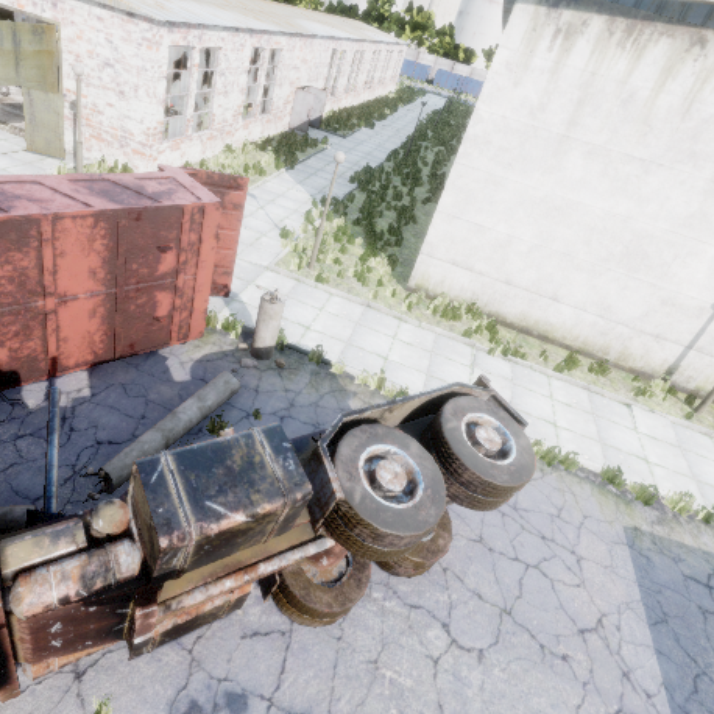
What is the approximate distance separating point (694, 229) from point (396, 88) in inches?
2061

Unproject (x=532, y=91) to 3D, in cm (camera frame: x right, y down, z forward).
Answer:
(410, -629, 1156)

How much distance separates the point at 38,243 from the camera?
6.87 m

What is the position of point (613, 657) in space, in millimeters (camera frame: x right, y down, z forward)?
(3517, 4117, 7660)

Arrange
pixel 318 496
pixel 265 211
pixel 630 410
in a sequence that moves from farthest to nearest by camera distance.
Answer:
pixel 265 211 → pixel 630 410 → pixel 318 496

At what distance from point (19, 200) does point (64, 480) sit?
412 centimetres

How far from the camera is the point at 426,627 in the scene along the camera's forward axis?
7126 millimetres

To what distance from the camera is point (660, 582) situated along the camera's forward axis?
29.5 feet

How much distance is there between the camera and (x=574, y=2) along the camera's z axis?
10503 millimetres

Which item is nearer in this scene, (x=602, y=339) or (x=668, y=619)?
(x=668, y=619)

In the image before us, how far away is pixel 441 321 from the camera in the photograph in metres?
14.1

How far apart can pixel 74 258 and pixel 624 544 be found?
34.2 feet

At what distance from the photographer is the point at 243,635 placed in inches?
249

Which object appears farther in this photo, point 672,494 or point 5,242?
point 672,494

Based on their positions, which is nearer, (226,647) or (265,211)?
(226,647)

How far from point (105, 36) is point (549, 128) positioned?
530 inches

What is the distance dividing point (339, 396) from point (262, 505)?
19.8 feet

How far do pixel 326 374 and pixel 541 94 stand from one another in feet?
27.1

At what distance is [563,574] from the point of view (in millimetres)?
8519

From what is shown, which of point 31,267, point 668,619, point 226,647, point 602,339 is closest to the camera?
point 226,647

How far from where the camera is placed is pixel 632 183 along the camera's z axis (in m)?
12.2

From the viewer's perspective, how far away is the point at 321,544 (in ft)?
19.5

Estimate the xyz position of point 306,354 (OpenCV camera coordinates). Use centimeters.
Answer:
(-116, -9, 1105)
